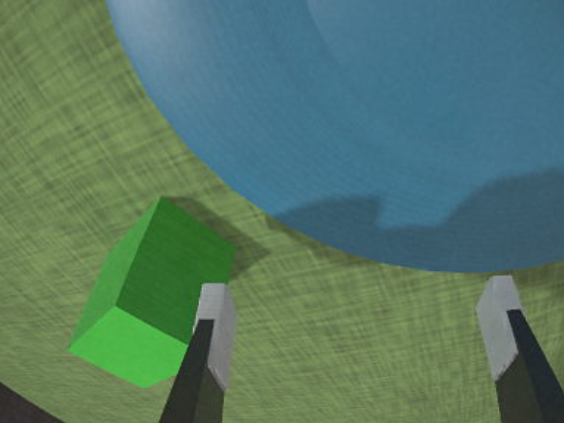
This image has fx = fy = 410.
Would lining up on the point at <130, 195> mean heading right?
no
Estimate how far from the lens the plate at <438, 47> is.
The plate has a depth from the camera of 0.119 m.
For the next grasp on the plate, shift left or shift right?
Measured against the claw, the plate lies right.
